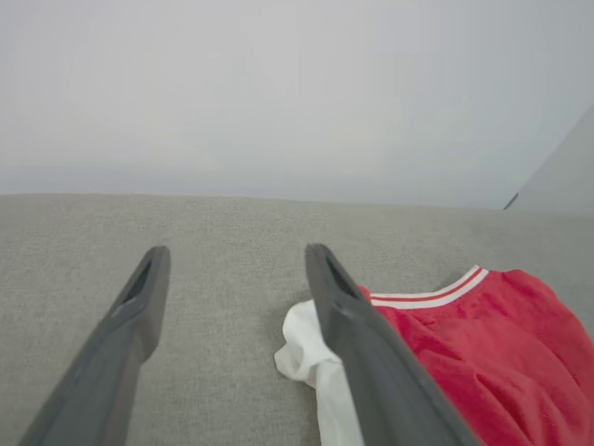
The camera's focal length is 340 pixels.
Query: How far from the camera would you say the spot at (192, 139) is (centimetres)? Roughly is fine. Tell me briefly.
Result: Depth: 45 cm.
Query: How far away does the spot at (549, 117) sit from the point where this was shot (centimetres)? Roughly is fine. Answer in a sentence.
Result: The camera is 64 cm from the spot at (549, 117).
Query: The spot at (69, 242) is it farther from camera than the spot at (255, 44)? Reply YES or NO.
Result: NO
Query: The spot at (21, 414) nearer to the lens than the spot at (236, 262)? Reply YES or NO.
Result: YES
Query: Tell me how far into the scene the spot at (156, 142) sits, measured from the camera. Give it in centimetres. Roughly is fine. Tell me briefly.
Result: Maybe 44 cm.
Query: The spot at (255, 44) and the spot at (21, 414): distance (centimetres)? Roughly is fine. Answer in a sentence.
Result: It's about 42 cm.
